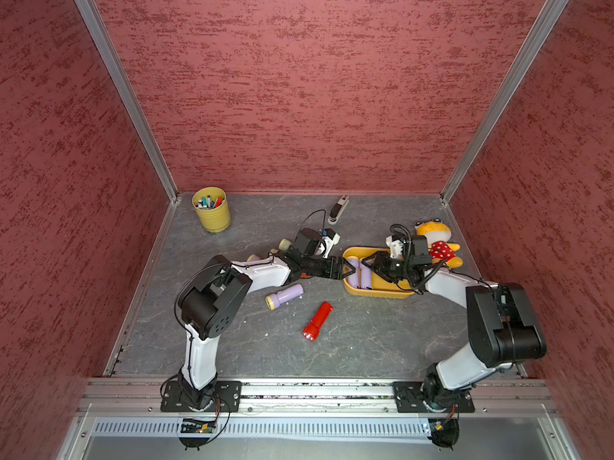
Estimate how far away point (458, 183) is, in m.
1.188
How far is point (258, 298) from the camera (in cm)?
93.4
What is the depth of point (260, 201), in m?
1.211
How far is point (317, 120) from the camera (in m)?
0.990
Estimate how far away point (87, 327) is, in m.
0.761
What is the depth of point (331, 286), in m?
0.963
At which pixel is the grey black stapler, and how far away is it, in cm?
(335, 211), 111.5 cm
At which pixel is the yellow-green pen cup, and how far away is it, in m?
(210, 203), 1.065 m
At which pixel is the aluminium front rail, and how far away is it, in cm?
(515, 399), 76.9 cm
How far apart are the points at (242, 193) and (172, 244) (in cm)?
35.7
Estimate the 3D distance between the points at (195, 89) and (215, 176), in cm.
37.4
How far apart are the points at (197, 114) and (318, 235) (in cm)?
59.9
